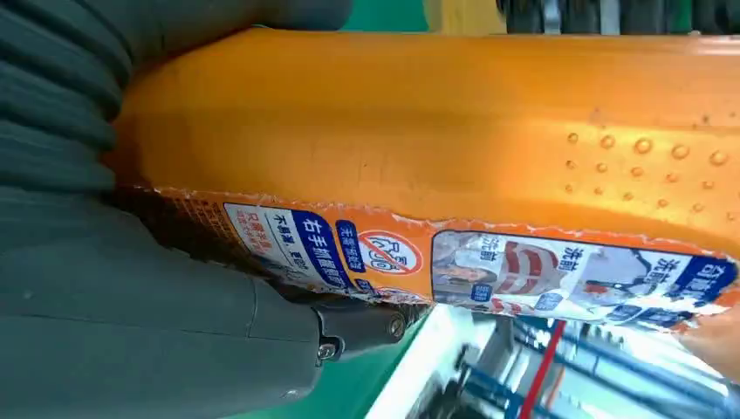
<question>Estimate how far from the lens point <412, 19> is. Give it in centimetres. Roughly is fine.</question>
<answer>About 44 centimetres</answer>
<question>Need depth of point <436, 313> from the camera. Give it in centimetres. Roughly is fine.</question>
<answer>About 80 centimetres</answer>
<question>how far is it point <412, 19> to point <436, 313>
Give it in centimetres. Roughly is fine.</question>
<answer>About 57 centimetres</answer>
